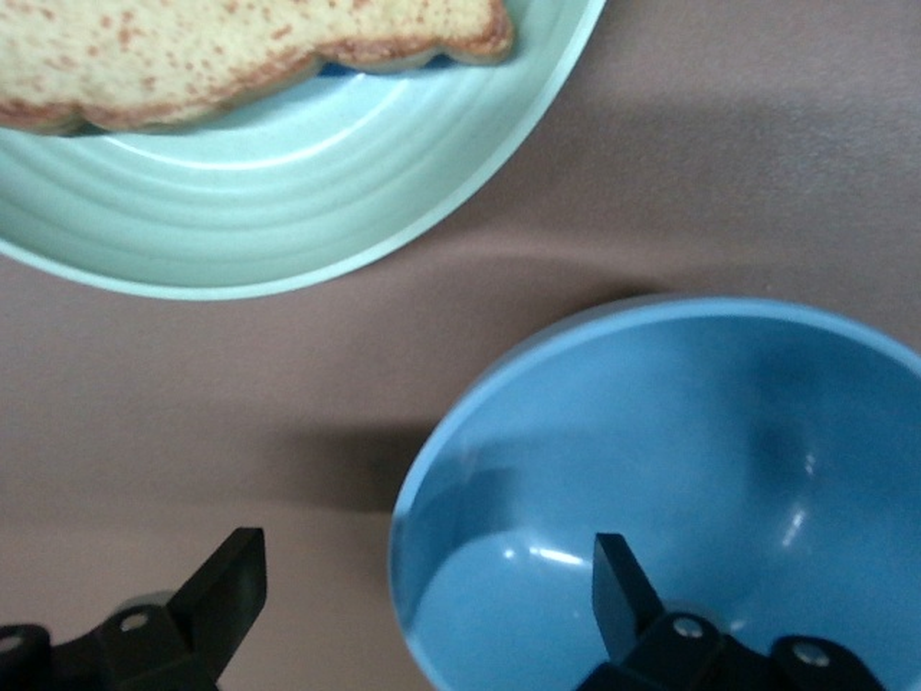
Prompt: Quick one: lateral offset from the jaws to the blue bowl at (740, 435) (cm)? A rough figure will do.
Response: right: 9

